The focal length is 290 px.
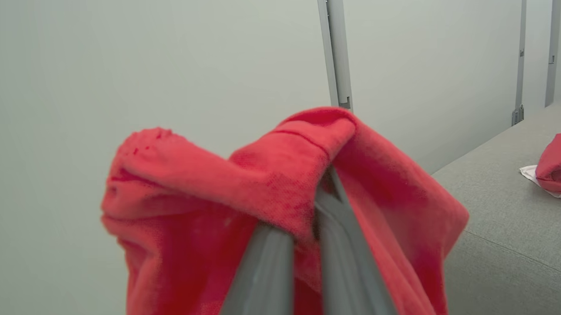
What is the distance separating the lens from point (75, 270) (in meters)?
0.55

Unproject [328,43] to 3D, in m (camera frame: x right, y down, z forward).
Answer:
(0.119, -0.287, 0.689)

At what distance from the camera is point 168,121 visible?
1.845ft

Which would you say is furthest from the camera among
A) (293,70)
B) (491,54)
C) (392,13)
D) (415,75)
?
(491,54)

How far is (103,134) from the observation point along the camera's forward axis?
519 mm

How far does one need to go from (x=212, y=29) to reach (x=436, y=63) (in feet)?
2.45

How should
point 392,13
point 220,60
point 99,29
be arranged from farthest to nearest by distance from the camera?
point 392,13, point 220,60, point 99,29

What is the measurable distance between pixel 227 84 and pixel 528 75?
4.651 ft

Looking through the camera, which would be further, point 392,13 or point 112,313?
point 392,13

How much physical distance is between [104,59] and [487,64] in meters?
1.28

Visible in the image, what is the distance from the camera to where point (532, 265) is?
0.35 meters

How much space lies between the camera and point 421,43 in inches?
32.97

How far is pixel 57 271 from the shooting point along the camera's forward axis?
0.54m

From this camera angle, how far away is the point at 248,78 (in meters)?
0.62

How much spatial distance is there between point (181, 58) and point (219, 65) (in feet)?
0.24

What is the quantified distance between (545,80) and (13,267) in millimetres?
1826

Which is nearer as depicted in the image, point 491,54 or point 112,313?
point 112,313

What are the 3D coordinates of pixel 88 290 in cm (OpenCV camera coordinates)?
(-34.9, 24.3, 56.7)

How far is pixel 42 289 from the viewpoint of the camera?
531mm

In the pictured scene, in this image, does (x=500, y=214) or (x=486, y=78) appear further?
(x=486, y=78)

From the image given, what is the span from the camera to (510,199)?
1.432 ft

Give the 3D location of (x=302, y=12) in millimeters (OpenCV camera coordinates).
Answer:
(52, -337, 635)

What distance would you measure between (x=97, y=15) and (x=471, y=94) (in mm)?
1200
